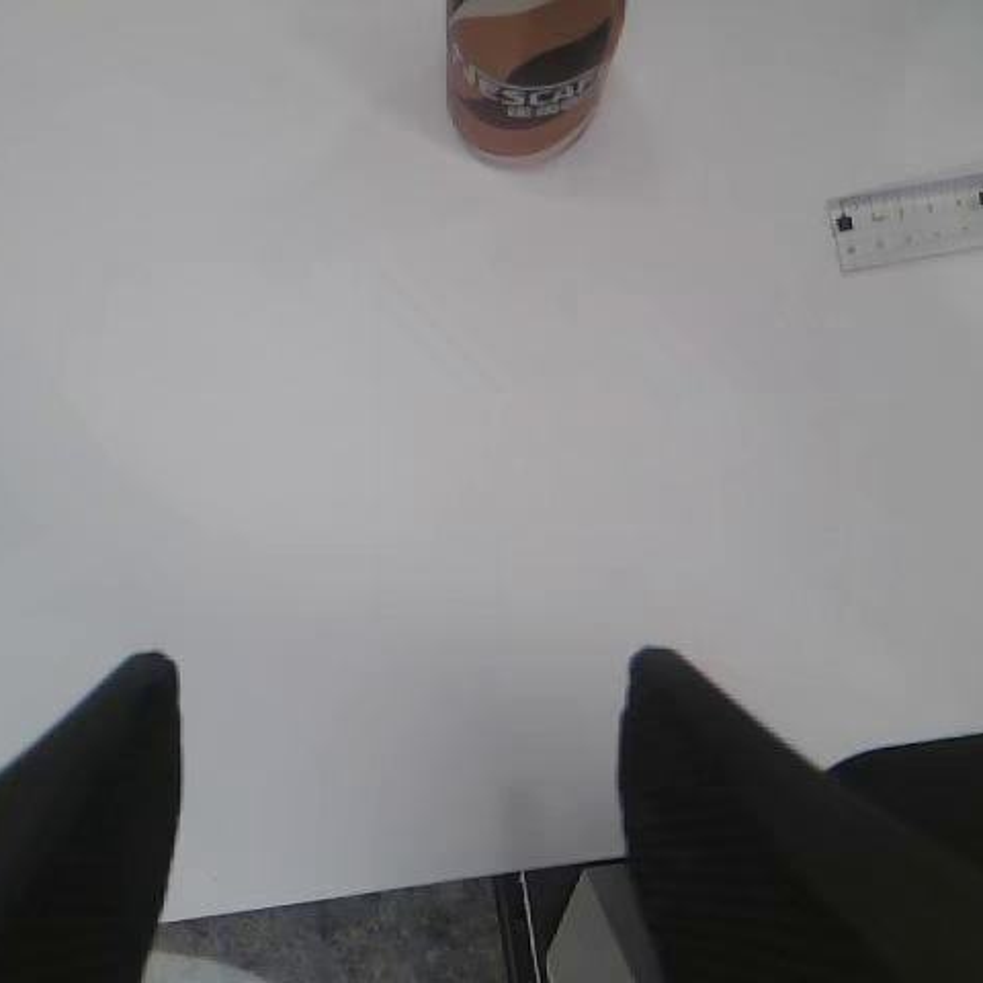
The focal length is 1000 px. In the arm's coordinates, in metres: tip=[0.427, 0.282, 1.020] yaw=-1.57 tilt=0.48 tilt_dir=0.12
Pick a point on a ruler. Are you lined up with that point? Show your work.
Ruler: at (906, 224)
Going straight down, the gripper lands at: (436, 618)
Offset right in the image ≈ 0.175 m
Offset up in the image ≈ 0.148 m
Image right, in the arm's axes = (cos(yaw), sin(yaw)) = (cos(-1.57), sin(-1.57)) = (0.001, -1.000)
Image up, in the arm's axes = (-sin(yaw), cos(yaw)) = (1.000, 0.001)
Move = offset right × image right + offset up × image up = 0.175 × (0.001, -1.000) + 0.148 × (1.000, 0.001) = (0.148, -0.175) m
New position = tip + move = (0.427, 0.282) + (0.148, -0.175) = (0.575, 0.107) m
Length of the move = √(0.148² + (-0.175)²) = 0.229 m
Lined up (within 0.02 m)? 0.229 ≥ 0.02, so no
